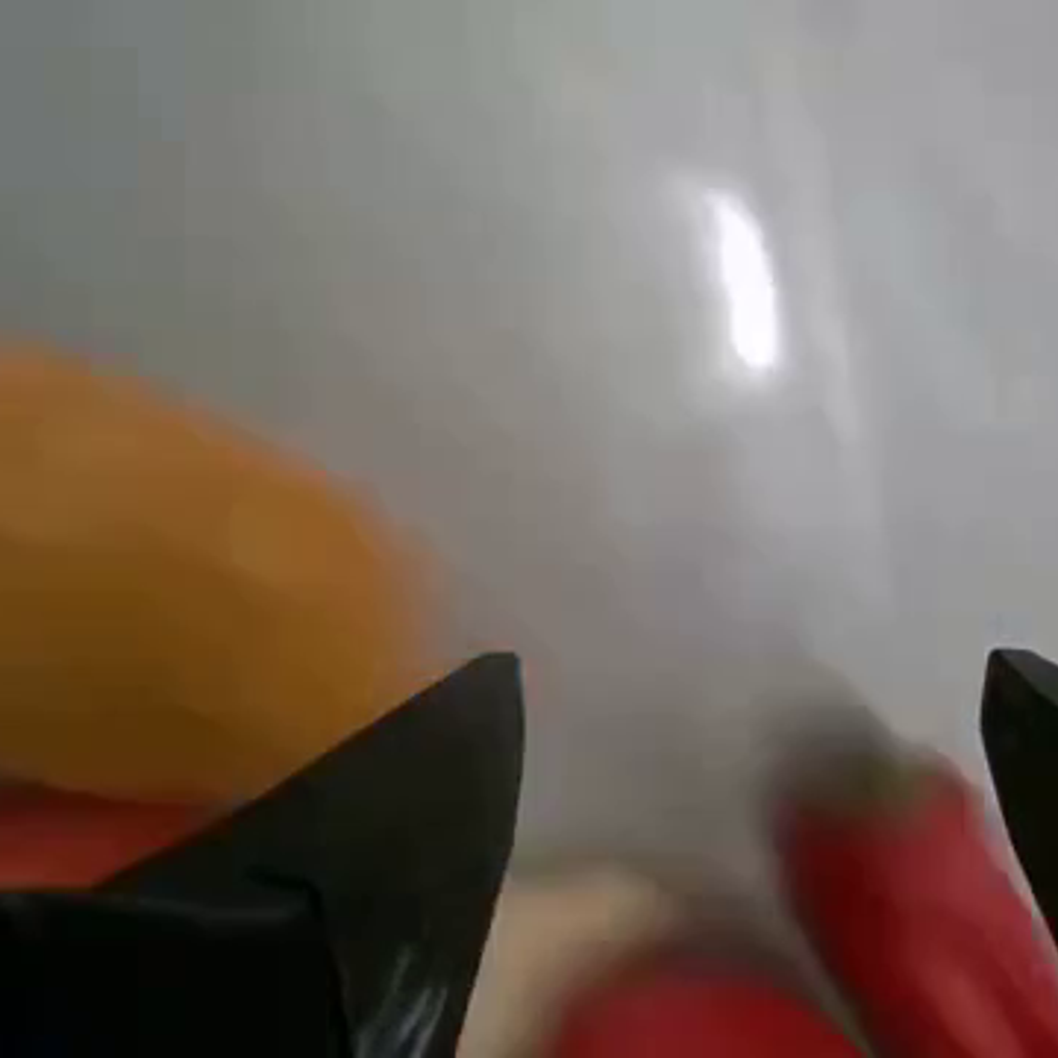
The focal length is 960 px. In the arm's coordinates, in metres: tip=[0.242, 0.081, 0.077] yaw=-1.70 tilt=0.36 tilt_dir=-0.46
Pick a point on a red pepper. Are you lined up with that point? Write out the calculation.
Red pepper: pixel (921, 924)
Spot straight below the gripper: (670, 623)
Error right in the image ≈ 0.044 m
Error up in the image ≈ -0.054 m
Image right, in the arm's axes = (cos(yaw), sin(yaw)) = (cos(-1.70), sin(-1.70)) = (-0.129, -0.992)
Image up, in the arm's axes = (-sin(yaw), cos(yaw)) = (0.992, -0.129)
Move = error right × image right + error up × image up = 0.044 × (-0.129, -0.992) + (-0.054) × (0.992, -0.129) = (-0.059, -0.037) m
Target = tip + move = (0.242, 0.081) + (-0.059, -0.037) = (0.183, 0.044) m
Length of the move = √((-0.059)² + (-0.037)²) = 0.070 m
Lined up (within 0.02 m)? 0.070 ≥ 0.02, so no
